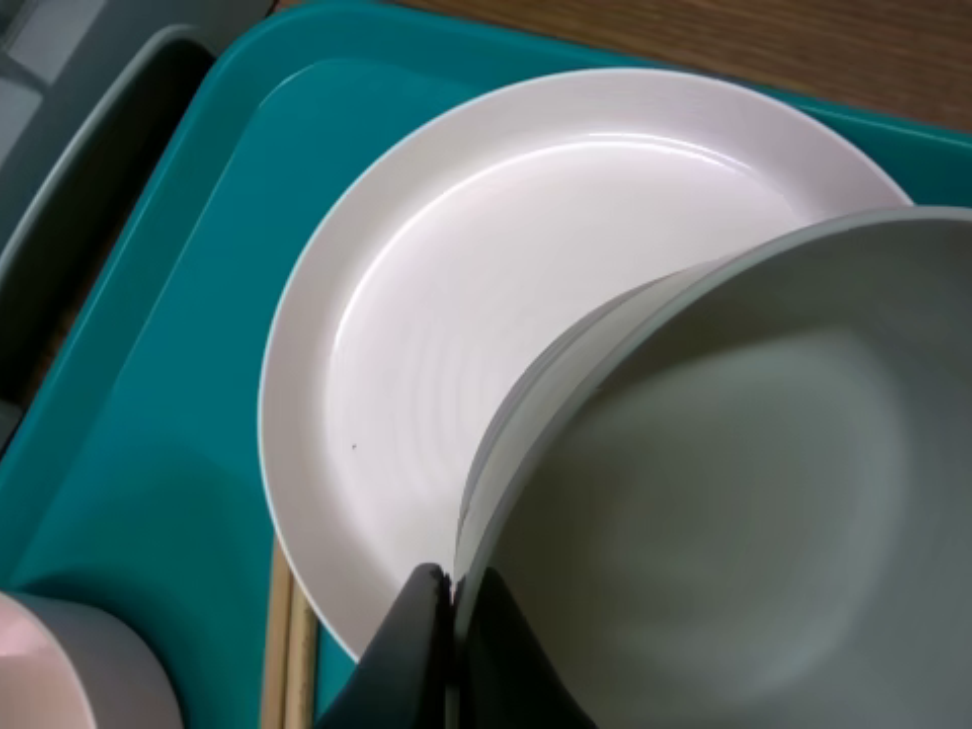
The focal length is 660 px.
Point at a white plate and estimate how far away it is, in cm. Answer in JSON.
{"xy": [596, 179], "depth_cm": 19.6}
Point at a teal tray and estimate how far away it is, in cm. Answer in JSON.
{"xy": [120, 525], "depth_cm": 22.3}
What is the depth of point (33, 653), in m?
0.176
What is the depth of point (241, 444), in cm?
21.8
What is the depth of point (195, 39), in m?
0.243
